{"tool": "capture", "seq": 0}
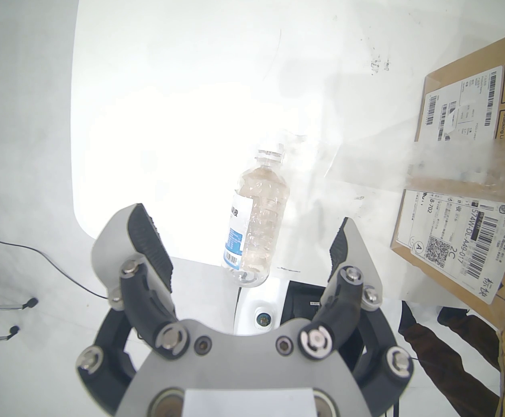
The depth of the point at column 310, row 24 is 22 centimeters.
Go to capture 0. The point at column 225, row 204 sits 28 centimeters from the camera.
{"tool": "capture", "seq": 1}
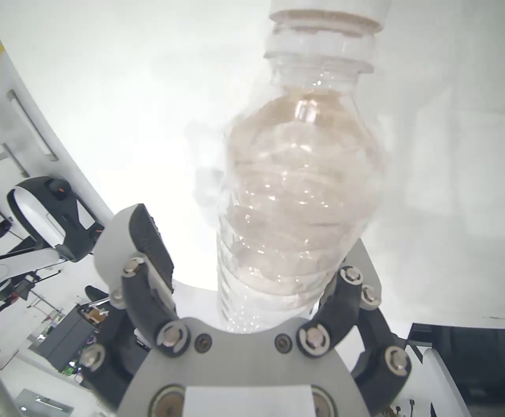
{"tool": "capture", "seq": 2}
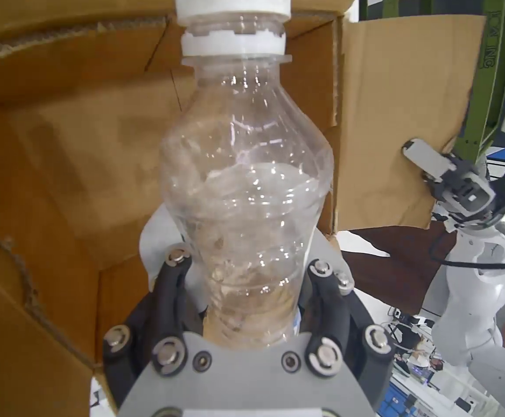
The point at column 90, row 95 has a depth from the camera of 22 centimeters.
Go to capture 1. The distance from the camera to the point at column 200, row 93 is 10 centimeters.
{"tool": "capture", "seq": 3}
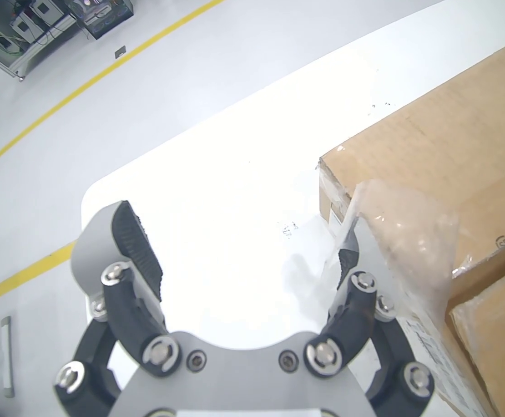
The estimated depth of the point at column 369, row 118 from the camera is 35 centimeters.
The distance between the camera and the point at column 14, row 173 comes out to 169 centimeters.
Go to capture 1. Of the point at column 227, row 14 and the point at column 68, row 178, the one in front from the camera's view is the point at column 227, row 14.
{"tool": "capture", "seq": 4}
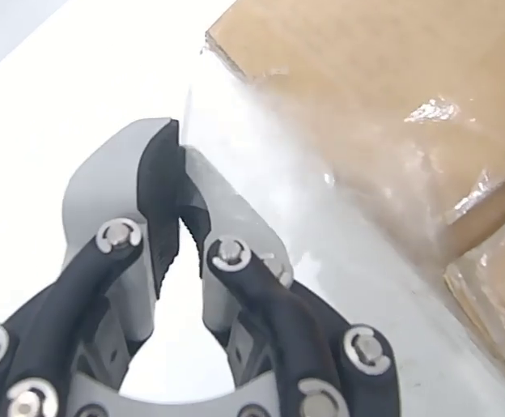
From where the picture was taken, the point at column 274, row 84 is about 15 centimeters away.
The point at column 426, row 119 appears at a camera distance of 13 centimeters.
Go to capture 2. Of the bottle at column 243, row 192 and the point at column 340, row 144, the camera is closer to the bottle at column 243, row 192.
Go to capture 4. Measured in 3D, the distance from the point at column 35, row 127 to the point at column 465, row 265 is 41 centimeters.
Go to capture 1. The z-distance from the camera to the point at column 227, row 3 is 7 centimeters.
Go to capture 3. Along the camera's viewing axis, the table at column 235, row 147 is 41 centimeters out.
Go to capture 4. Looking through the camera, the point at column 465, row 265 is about 12 centimeters away.
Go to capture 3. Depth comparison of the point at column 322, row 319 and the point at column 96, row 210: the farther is the point at column 96, row 210.
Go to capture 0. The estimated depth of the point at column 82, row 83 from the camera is 25 centimeters.
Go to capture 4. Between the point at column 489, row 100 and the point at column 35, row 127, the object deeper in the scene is the point at column 35, row 127.
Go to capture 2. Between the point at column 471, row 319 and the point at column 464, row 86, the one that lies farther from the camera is the point at column 471, row 319.
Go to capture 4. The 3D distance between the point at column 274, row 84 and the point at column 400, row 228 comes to 7 centimeters.
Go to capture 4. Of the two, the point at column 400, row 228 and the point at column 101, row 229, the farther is the point at column 400, row 228.
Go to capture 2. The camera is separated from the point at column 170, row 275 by 8 centimeters.
